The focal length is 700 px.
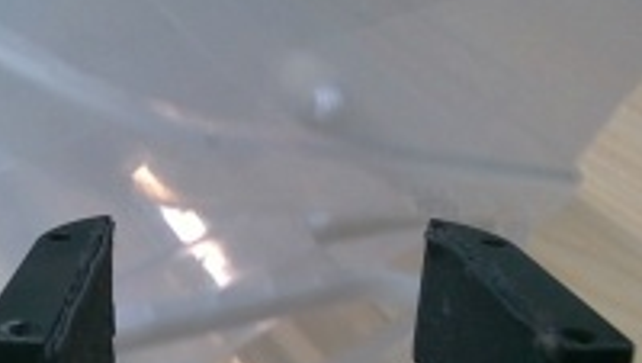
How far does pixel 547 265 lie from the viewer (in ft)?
1.129

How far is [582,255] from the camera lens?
1.148 ft

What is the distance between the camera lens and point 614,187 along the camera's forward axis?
0.386 m

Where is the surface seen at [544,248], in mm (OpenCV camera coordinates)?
(103, 32, 350)

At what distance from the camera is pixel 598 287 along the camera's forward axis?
0.337 meters

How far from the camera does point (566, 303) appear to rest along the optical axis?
82 millimetres

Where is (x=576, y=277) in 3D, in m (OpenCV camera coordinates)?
(0.114, 0.044, 0.340)

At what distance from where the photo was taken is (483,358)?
0.278ft

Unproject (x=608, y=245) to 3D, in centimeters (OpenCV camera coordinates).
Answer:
(13.3, 3.1, 35.6)

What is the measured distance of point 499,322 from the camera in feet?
0.268

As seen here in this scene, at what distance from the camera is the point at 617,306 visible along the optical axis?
1.085 feet

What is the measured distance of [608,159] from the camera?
0.401m
